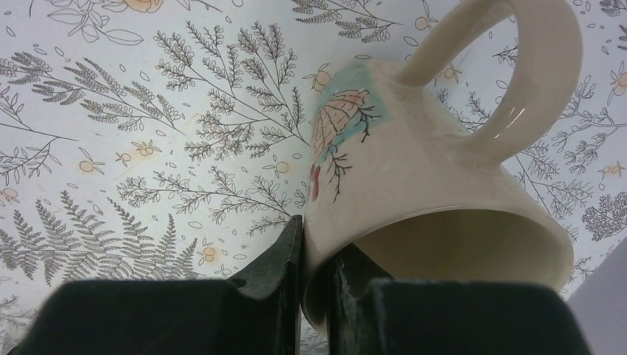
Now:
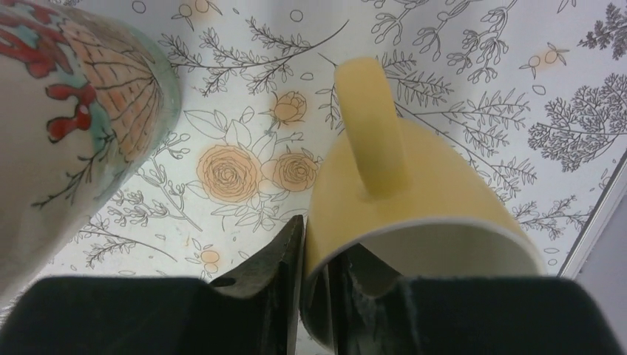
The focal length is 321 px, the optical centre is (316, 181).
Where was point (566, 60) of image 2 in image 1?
[622, 174]
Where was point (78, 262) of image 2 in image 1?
[241, 228]
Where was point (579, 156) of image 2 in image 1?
[603, 233]
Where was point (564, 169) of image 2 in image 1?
[593, 239]
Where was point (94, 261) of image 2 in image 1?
[255, 231]
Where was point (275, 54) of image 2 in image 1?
[475, 119]
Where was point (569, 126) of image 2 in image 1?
[606, 213]
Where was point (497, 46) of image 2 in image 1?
[592, 155]
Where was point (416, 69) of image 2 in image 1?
[546, 155]
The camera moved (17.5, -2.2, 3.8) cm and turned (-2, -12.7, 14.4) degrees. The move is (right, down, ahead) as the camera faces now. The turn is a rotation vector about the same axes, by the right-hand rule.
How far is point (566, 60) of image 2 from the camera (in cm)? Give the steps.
Same point in image 1: (622, 174)
Lens distortion: small
Corrected for the turn = (622, 174) rotated by (2, 12.7, -14.4) degrees = (782, 49)
Disparity in x = 782 - 566 = 216 px
Pixels from centre = 782 - 316 = 466 px
Depth = (focal length * move right - pixels from centre * move ahead) / disparity = (321 * 17.5 - 466 * 3.8) / 216 = (5617.5 - 1770.8) / 216 = 3846.7 / 216 = 17.8 cm
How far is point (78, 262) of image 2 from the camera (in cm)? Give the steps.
Same point in image 1: (241, 228)
Lens distortion: small
Corrected for the turn = (241, 228) rotated by (2, 12.7, -14.4) degrees = (325, 224)
Disparity in x = 325 - 78 = 247 px
Pixels from centre = 325 - 316 = 9 px
Depth = (focal length * move right - pixels from centre * move ahead) / disparity = (321 * 17.5 - 9 * 3.8) / 247 = (5617.5 - 34.2) / 247 = 5583.3 / 247 = 22.6 cm
